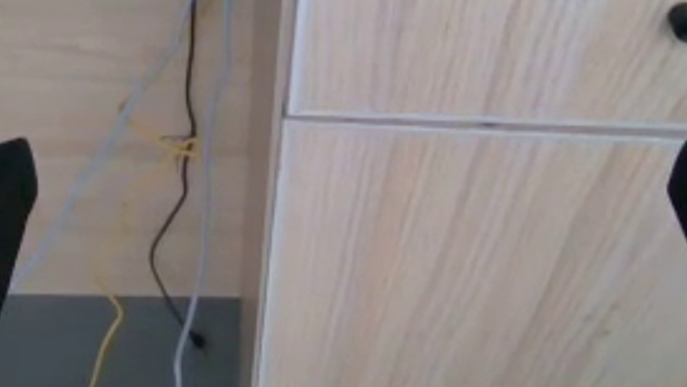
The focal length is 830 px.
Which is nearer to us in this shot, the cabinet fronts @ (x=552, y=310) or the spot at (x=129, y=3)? The cabinet fronts @ (x=552, y=310).
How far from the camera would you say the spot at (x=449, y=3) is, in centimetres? Roughly 35.3 cm from the viewpoint.
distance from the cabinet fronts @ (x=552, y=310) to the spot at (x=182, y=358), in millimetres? They're about 784 mm apart.
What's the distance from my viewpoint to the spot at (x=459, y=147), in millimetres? Approximately 414 mm.
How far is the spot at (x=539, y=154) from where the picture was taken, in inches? It's roughly 16.6 in from the lens.
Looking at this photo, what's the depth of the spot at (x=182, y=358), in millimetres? 1204 mm from the camera.
